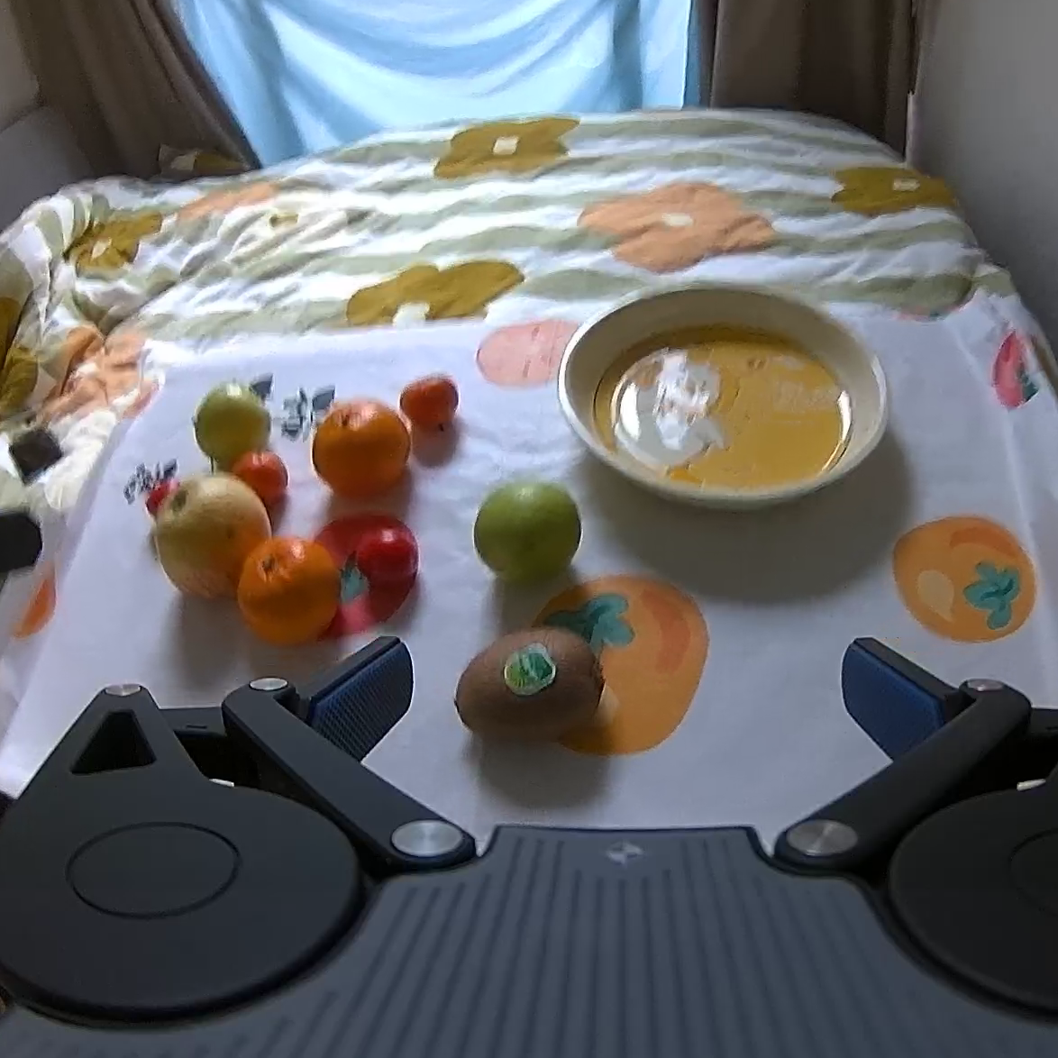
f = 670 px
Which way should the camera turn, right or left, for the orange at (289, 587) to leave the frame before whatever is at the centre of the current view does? right
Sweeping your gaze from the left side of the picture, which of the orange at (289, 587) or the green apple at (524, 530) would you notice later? the green apple
